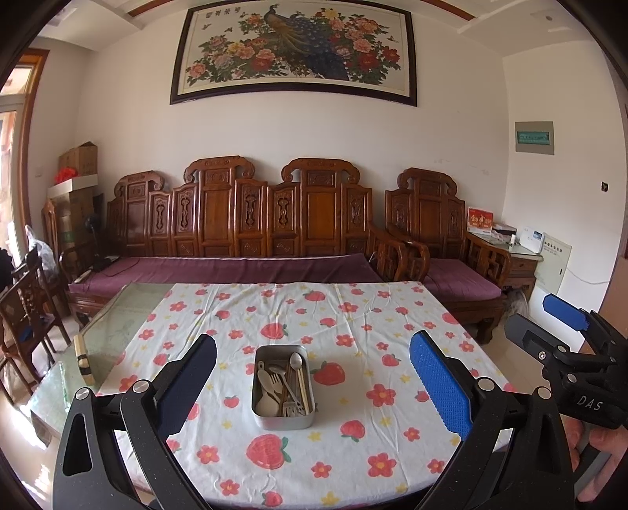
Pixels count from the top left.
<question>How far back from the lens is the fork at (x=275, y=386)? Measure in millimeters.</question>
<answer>495 millimeters</answer>
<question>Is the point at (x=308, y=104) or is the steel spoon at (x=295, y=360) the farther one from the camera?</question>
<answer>the point at (x=308, y=104)</answer>
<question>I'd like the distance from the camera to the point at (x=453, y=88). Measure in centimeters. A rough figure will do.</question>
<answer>131 centimeters</answer>
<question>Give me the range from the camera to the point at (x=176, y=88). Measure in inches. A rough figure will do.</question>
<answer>47 inches</answer>
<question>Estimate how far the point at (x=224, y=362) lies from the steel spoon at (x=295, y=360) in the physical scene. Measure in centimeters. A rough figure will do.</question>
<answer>19 centimeters</answer>
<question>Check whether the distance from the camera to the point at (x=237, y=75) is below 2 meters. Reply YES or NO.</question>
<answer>YES</answer>
